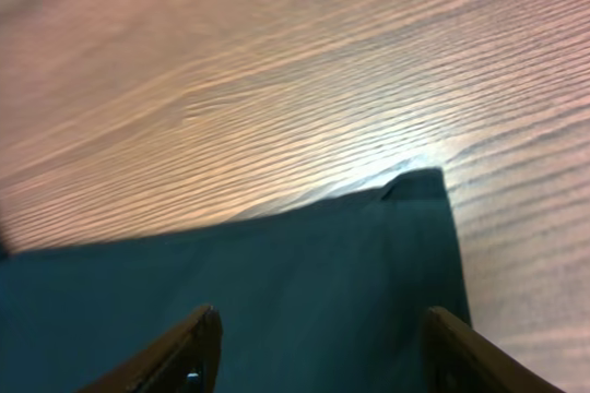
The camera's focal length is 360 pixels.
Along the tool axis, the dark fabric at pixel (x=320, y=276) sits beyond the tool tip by 12 centimeters.
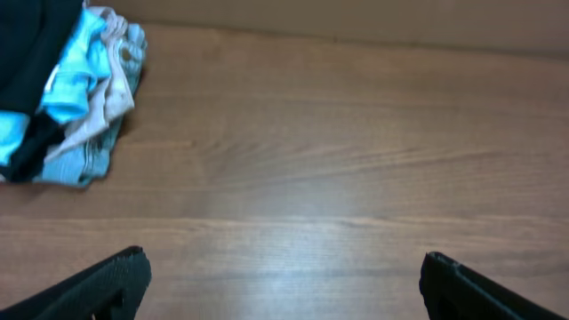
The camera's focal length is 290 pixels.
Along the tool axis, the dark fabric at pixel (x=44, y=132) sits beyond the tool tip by 23 centimeters.
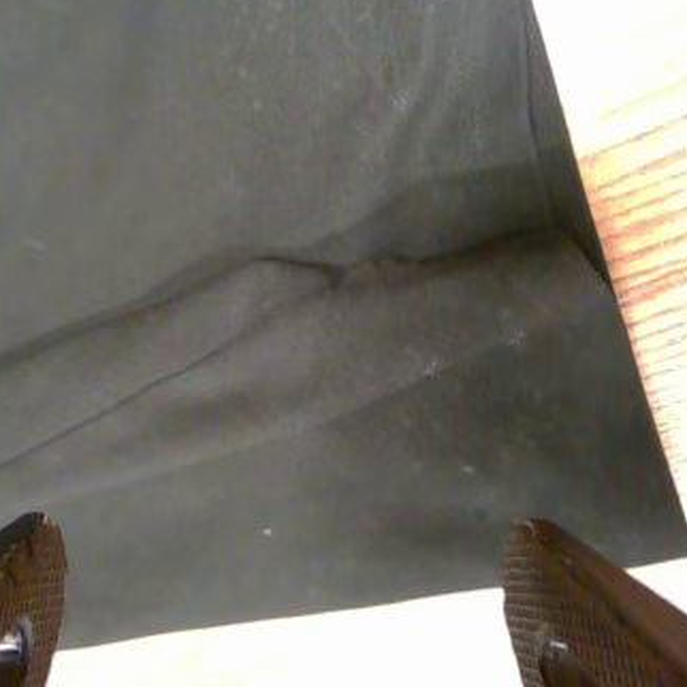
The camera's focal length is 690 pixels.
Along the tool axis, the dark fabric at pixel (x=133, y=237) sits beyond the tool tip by 17 centimeters.
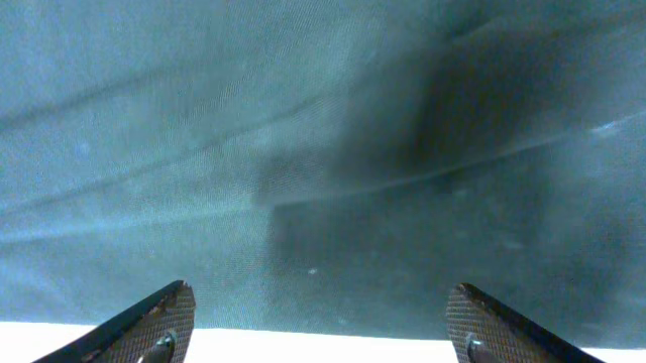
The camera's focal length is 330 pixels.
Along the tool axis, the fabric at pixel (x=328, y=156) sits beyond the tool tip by 6 centimeters.
